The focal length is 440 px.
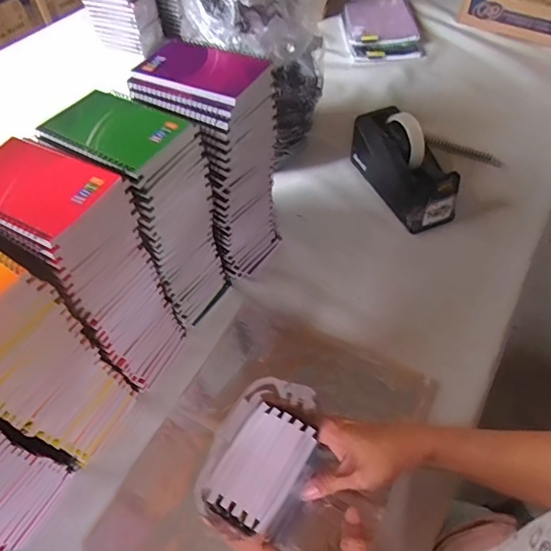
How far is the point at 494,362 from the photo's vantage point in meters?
0.528

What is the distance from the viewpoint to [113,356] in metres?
0.461

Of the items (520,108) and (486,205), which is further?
(520,108)

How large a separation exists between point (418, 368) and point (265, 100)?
35.5cm

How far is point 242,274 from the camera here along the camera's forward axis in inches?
24.65

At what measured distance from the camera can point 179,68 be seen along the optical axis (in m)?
0.454

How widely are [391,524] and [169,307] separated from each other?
1.083ft

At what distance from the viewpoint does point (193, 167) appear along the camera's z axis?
439 millimetres

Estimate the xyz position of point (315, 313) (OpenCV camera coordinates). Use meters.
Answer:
(0.054, 0.052, 0.588)

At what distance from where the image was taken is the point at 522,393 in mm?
1297

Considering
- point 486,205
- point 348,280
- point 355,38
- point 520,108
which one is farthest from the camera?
point 355,38

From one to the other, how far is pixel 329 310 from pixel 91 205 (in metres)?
0.341

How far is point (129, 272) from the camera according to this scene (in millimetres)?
431

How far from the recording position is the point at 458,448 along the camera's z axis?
1.218 feet

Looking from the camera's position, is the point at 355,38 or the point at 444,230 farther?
the point at 355,38

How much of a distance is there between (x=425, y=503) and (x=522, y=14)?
1.003 m

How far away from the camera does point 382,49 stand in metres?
0.937

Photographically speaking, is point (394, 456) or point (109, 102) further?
point (109, 102)

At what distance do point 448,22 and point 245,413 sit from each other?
3.389 feet

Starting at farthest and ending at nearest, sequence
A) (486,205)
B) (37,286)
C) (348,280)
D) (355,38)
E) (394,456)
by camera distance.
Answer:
1. (355,38)
2. (486,205)
3. (348,280)
4. (394,456)
5. (37,286)

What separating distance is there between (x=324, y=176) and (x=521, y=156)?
1.363 feet

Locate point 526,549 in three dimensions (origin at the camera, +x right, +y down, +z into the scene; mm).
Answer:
(137, 149, 239)

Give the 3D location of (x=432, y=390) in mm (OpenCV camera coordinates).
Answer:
(182, 133, 506)
